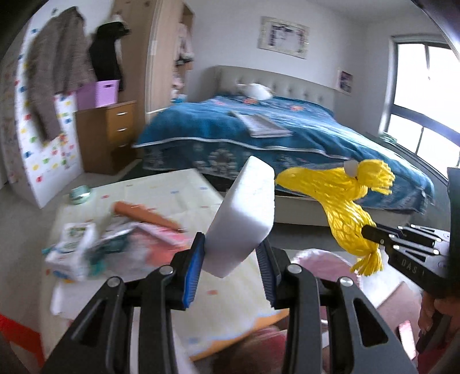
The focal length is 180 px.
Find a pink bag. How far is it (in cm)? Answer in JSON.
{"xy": [322, 259], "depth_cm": 49.6}
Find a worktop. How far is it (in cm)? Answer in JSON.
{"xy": [172, 196], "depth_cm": 41.5}
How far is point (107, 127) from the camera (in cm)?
102.5
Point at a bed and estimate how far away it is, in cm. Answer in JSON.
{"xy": [287, 135], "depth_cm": 56.9}
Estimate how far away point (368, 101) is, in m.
1.706
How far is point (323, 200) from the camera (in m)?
0.171
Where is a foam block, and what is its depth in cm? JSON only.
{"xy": [244, 213], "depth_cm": 9.2}
